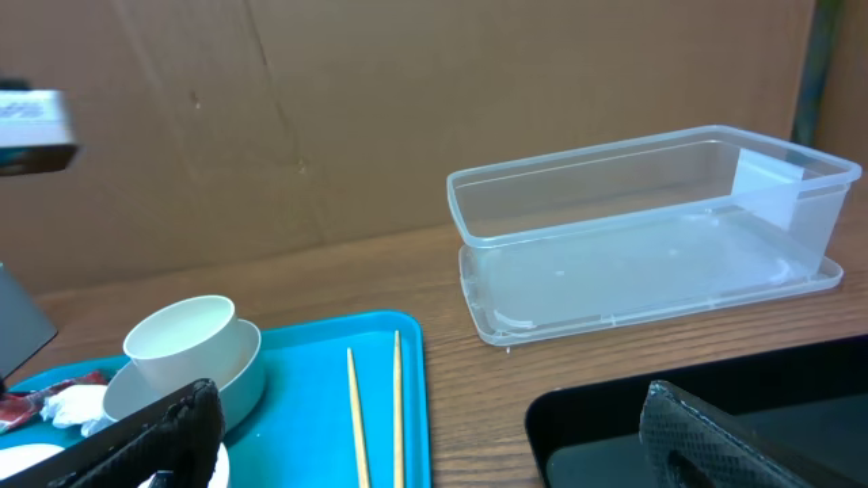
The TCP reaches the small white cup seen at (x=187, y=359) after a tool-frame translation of 171 mm left, 131 mm down and 171 mm forward.
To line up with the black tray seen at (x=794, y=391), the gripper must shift right.
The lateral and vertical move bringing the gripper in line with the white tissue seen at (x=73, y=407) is 290 mm left and 198 mm down.
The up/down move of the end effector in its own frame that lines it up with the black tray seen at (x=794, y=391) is 129 mm down.
